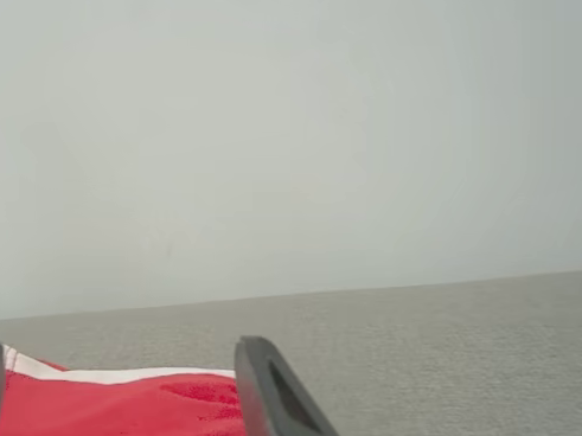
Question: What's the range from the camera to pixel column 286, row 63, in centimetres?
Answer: Approximately 60.4 centimeters

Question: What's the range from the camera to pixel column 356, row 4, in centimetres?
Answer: Approximately 59.6 centimeters

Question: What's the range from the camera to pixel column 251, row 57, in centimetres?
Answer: Approximately 60.1 centimeters

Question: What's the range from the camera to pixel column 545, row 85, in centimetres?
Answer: Approximately 62.3 centimeters

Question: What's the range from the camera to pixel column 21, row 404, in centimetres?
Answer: Approximately 25.8 centimeters

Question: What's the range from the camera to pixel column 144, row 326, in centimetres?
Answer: Approximately 44.4 centimeters

